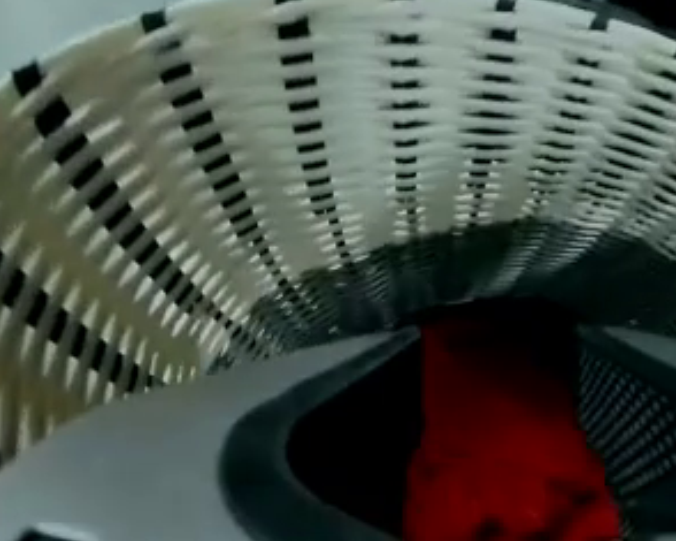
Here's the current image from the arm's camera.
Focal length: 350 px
How far back from the lens is the surface at (454,212)?
A. 336 mm B. 105 mm C. 188 mm
C

Could you estimate how far the surface at (408,258) is from the camera?
A. 778 mm B. 518 mm C. 345 mm D. 230 mm
D

What's the z-distance of the surface at (608,21) from the camera?
A. 77 mm B. 137 mm
A

